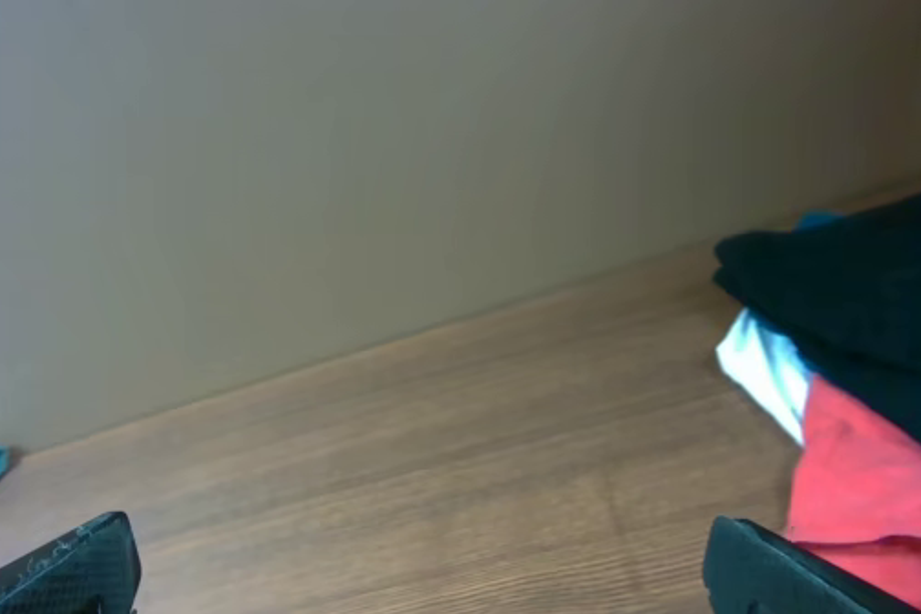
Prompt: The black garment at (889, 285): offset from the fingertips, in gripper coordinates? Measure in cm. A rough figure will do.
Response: 30 to the right / 7 down / 30 forward

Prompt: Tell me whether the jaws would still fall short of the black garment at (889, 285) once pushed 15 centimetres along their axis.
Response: Yes

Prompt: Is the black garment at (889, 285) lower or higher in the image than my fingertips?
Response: Higher

